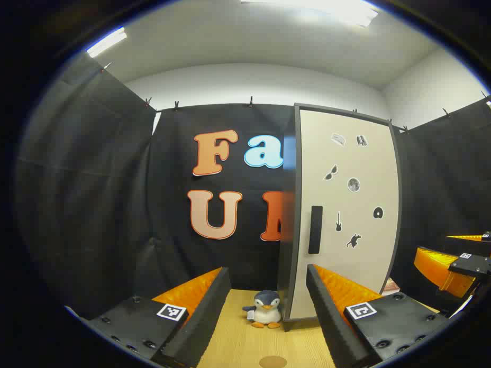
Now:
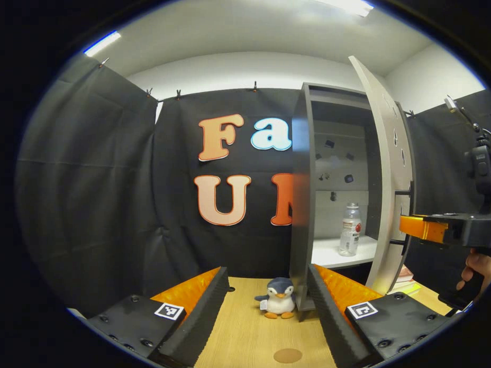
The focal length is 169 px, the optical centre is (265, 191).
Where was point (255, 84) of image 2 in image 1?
[251, 99]
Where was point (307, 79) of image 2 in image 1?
[301, 95]
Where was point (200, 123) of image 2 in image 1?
[196, 137]
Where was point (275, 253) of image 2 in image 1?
[264, 266]
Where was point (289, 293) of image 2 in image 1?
[275, 305]
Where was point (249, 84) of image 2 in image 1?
[245, 99]
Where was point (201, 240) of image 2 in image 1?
[192, 252]
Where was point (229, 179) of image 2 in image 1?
[221, 195]
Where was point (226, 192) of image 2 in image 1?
[218, 207]
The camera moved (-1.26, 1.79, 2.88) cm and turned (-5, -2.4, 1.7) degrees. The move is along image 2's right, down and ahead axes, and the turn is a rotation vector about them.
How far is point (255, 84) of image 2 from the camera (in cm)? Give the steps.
In image 1: (251, 99)
Lens distortion: too large to triangulate
Estimated depth ~ 94.7 cm
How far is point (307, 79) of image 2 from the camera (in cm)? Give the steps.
In image 1: (301, 95)
Lens distortion: too large to triangulate
Estimated depth ~ 98.0 cm
